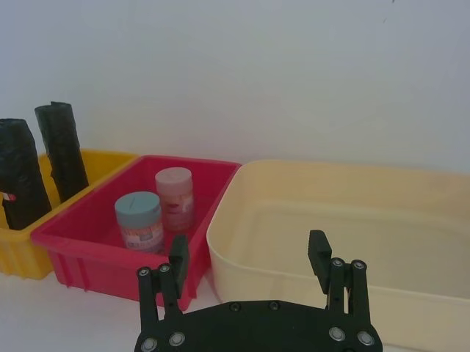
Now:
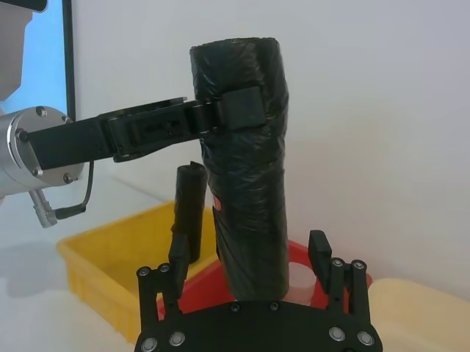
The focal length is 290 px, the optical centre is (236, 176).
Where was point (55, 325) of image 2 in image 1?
out of view
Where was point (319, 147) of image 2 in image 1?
[180, 63]
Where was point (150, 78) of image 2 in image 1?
out of view
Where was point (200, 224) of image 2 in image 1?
[80, 162]
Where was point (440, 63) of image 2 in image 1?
out of view
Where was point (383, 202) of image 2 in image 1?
[245, 102]
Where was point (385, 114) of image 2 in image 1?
[227, 18]
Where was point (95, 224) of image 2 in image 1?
out of view
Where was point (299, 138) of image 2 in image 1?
[160, 58]
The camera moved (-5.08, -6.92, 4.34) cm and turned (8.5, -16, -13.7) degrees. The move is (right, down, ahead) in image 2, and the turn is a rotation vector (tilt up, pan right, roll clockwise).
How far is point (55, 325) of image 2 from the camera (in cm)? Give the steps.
Same point in image 1: out of view, so can't triangulate
Depth by eye ≈ 33.6 cm
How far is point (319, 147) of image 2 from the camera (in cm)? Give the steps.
Same point in image 1: (180, 63)
Lens distortion: small
Without the rotation = (180, 63) rotated by (-8.5, 16, 13.7) degrees = (284, 110)
Shift in y = 110 - 147 = -37 px
Pixels from centre = 110 - 176 = -66 px
Depth = (focal length · move down - pixels from centre · move ahead) / shift = (290 · (-6.92) - (-66) · 4.34) / (-37) = (-2006.8 - (-286.44)) / (-37) = -1720.36 / (-37) = 46.5 cm
